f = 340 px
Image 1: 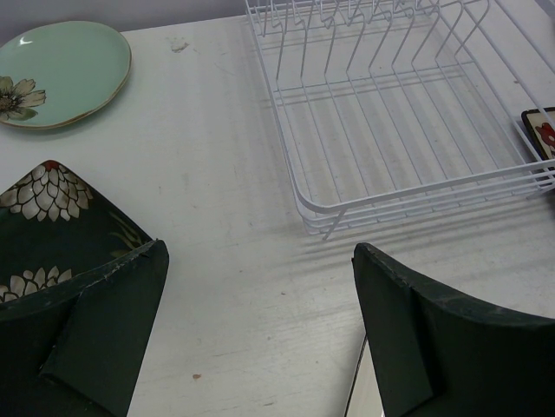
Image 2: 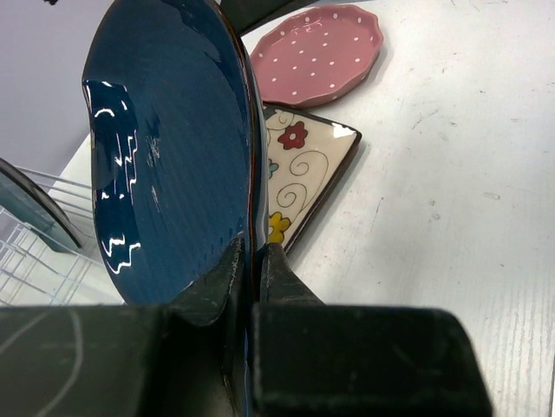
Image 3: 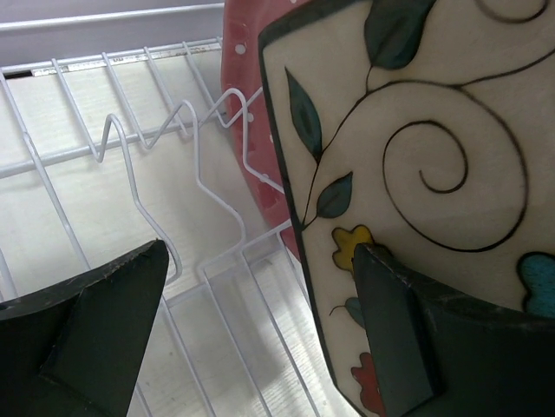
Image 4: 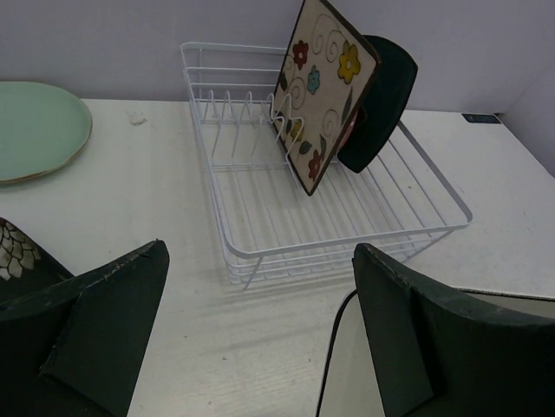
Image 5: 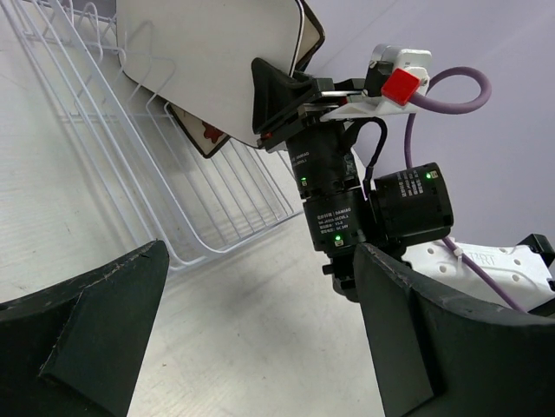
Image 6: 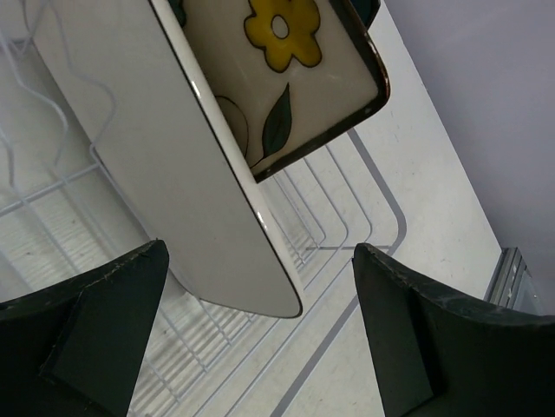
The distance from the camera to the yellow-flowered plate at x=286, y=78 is 18 cm.
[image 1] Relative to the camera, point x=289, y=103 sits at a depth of 44 cm.
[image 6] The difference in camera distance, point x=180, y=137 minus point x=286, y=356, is -18 cm.
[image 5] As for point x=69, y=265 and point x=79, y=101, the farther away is point x=79, y=101.
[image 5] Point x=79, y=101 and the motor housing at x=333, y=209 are 31 cm apart.
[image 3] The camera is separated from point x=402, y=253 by 12 cm.
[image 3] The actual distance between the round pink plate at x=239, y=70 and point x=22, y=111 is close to 13 cm.
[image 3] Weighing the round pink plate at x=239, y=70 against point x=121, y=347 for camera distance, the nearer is point x=121, y=347.
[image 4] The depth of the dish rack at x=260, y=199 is 50 cm.
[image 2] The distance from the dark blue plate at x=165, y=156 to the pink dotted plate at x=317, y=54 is 37 cm.
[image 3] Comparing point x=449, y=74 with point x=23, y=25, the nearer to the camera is point x=449, y=74.
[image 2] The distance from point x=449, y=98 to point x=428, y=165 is 9 cm.
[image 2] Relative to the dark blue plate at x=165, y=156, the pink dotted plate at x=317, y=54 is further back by 29 cm.
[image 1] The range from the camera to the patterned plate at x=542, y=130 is 40 cm.
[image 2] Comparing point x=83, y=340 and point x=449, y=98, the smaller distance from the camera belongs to point x=83, y=340.
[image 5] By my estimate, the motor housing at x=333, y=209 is 30 cm from the camera.
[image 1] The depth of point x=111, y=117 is 43 cm.
